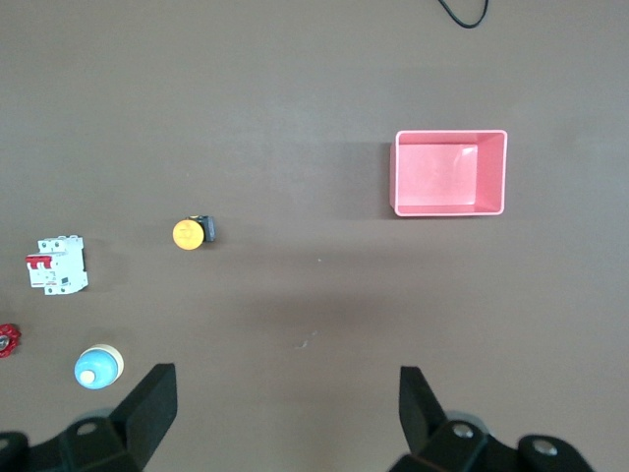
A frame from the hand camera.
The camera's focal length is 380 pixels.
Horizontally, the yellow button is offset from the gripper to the left.
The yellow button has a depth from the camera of 0.487 m.
